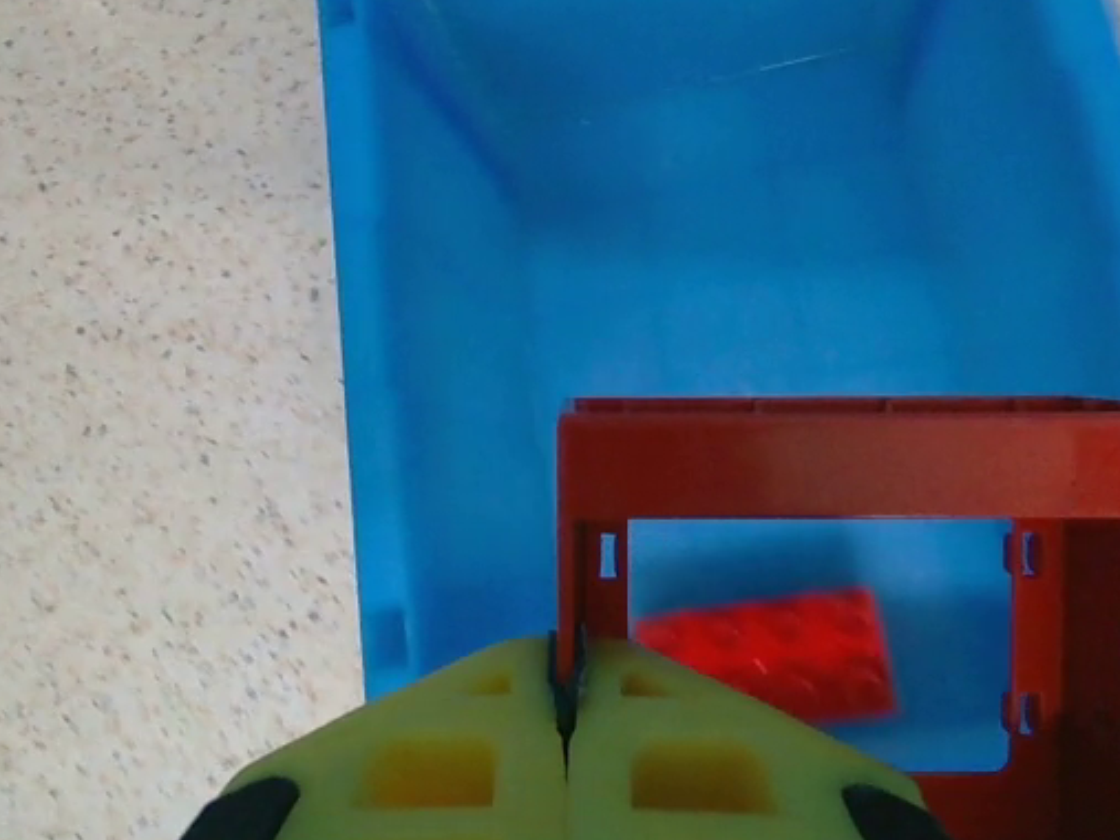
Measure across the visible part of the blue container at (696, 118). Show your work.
Actual span ≈ 15.0 cm
Edges: (340, 287), (1112, 40)
Span in pixels = √((1112 − 340)² + (287 − 40)²) = 811 px
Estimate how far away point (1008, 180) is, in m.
0.19
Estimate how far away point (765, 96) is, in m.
0.28
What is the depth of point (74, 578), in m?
0.30
